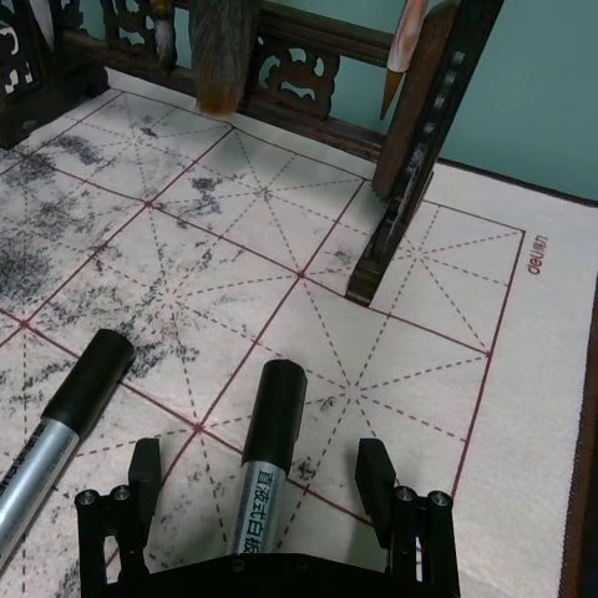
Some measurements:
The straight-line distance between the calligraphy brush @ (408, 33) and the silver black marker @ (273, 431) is 16 cm.
